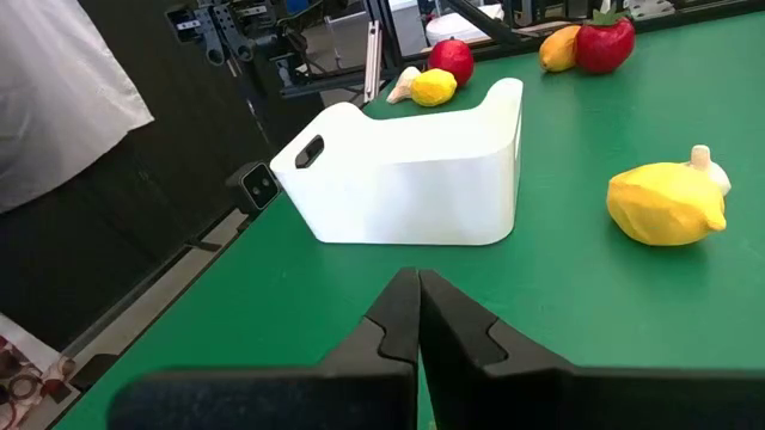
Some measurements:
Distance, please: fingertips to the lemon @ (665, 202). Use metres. Around 0.188 m to the lemon @ (665, 202).
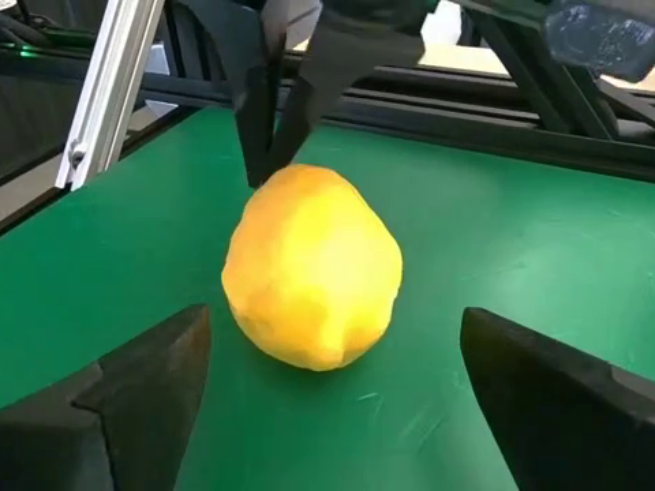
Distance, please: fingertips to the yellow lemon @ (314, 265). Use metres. Around 0.016 m to the yellow lemon @ (314, 265).
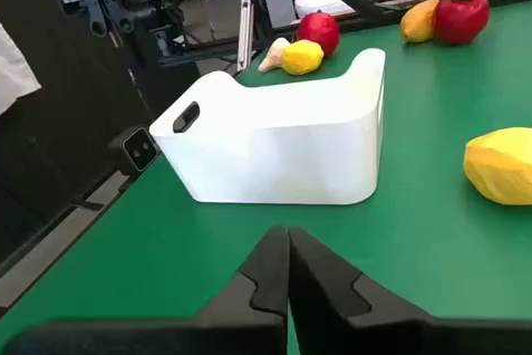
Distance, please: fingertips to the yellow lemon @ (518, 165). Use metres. Around 0.187 m to the yellow lemon @ (518, 165).
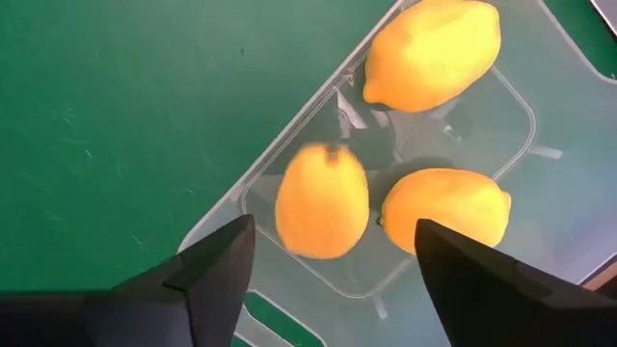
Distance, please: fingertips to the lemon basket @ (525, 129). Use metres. Around 0.158 m to the lemon basket @ (525, 129).
